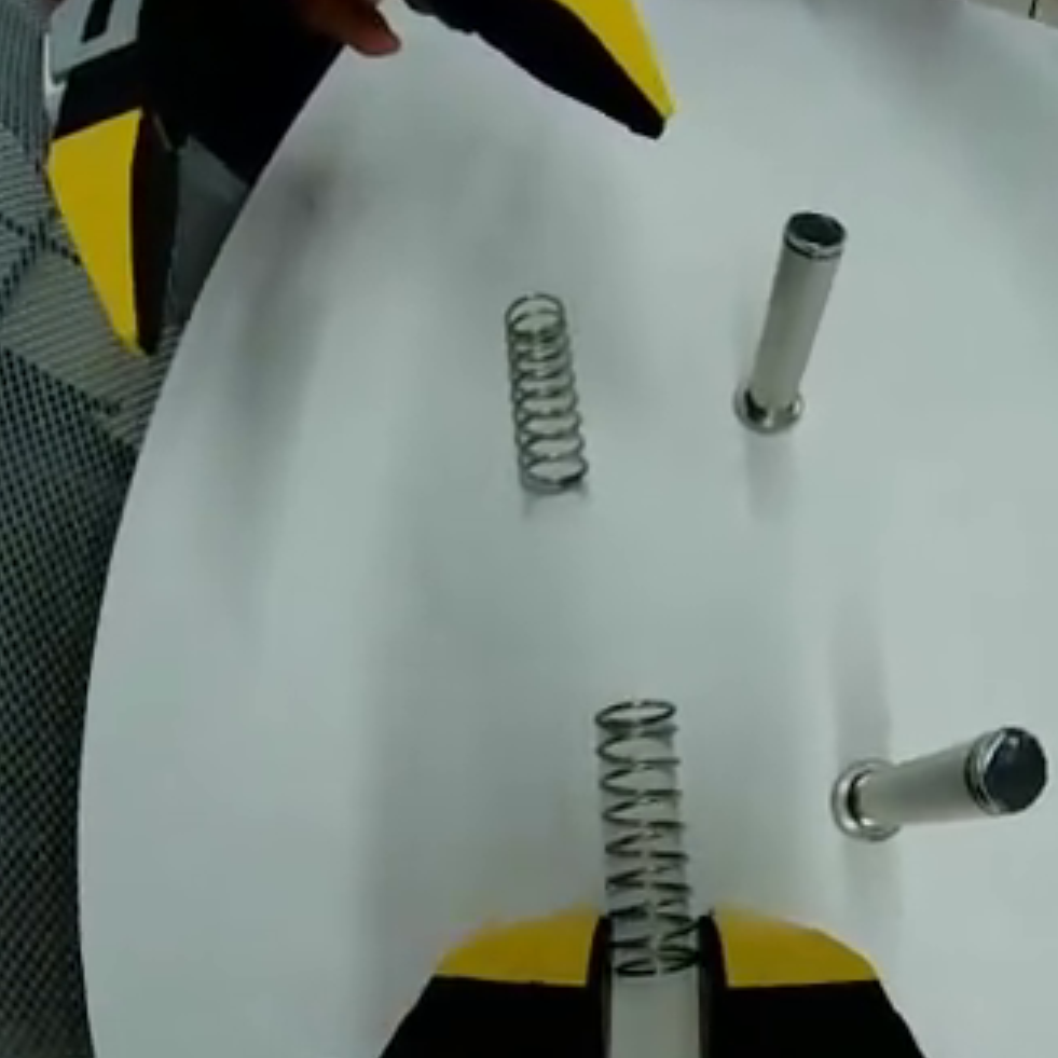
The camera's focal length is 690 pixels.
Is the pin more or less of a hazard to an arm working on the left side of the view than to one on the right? less
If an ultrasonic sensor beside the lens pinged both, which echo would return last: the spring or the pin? the spring
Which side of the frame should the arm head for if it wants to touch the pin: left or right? right
